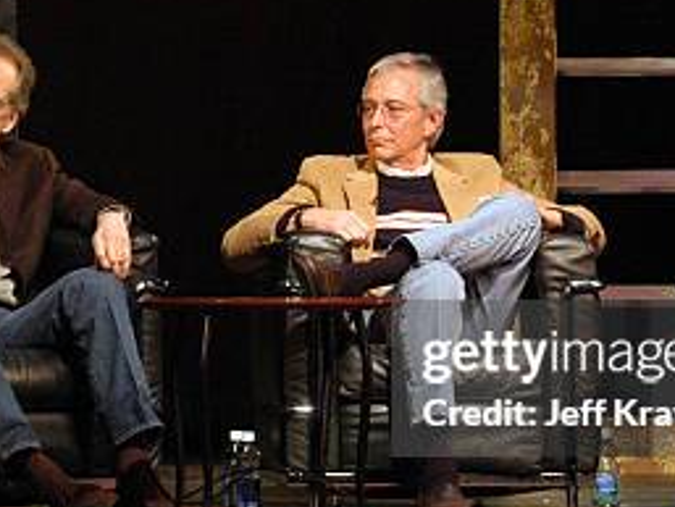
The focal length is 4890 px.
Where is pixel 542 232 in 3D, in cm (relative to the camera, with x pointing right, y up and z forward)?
(47, 5, 1127)

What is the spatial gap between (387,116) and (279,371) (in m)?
0.79

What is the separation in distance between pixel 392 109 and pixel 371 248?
0.36m

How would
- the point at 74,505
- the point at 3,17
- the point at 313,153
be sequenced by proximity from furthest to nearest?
1. the point at 313,153
2. the point at 3,17
3. the point at 74,505

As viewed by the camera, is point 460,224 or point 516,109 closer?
point 460,224

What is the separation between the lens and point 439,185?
11.7m

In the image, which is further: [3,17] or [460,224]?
[3,17]

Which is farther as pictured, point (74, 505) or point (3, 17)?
point (3, 17)

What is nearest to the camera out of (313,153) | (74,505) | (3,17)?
(74,505)

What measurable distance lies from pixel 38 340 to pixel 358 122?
462cm

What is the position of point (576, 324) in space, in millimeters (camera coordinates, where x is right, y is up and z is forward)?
(545, -162, 11164)

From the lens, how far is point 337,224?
11010mm

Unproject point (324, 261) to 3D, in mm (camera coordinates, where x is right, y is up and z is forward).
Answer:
(-29, -18, 10897)

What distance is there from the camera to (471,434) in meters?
10.8

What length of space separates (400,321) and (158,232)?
473cm

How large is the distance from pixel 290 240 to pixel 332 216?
5.3 inches

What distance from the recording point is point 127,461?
34.6ft

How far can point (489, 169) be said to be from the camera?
1182 centimetres

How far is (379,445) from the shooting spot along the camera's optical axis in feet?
35.5

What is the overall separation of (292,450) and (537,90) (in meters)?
2.48

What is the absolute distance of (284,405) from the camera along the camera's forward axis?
1093 cm

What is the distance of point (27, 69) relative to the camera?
11510 millimetres

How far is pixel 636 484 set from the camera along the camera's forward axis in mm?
12916
